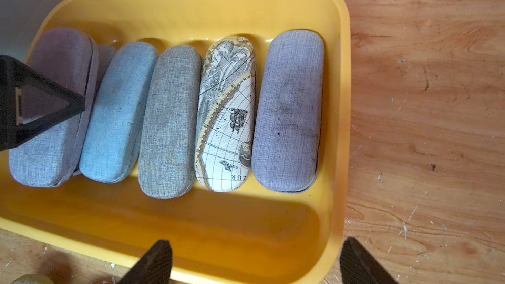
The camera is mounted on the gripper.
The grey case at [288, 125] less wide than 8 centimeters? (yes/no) yes
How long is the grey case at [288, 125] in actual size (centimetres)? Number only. 15.6
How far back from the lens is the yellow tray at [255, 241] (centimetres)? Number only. 22.2
